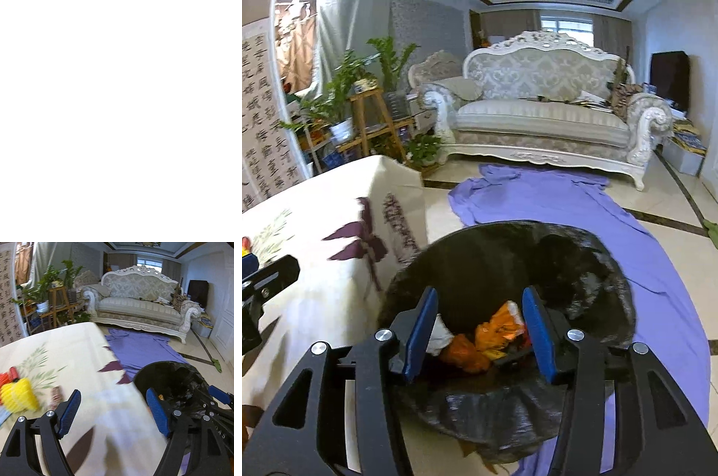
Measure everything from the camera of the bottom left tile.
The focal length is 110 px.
The bin near (171, 381) and the small patterned wrapper near (57, 395): distance? Tell me briefly.
About 36.8 cm.

The cream floral cloth near (58, 350) and the point at (186, 377): distance? Tell me briefly.
About 41.2 cm.

The point at (150, 379) and the point at (177, 294): distance? Tell me briefly.
About 199.7 cm.

The point at (47, 314) and the point at (101, 445): distance? Tell me briefly.
About 139.0 cm.

The point at (124, 404) and the point at (91, 313): distance? Tell me briefly.
About 174.8 cm.

Along the optical axis, what's the offset from the small patterned wrapper near (57, 395) to the bin near (171, 381)? Tell me briefly.
21.8 cm, approximately.

Looking at this photo, what's the depth of the cream floral cloth near (58, 350)? Tell me briefly.
25.9 cm from the camera.

The point at (101, 445) is how far from the camera? Tell me briefly.
Roughly 11.1 cm.

